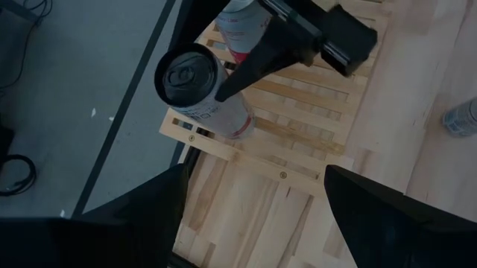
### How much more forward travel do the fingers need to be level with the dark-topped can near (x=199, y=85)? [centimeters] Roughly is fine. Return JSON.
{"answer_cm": 9}

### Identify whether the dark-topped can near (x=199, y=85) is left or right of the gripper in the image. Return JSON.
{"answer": "left"}

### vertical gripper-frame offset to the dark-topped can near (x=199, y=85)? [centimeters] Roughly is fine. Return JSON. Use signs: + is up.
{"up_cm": 3}

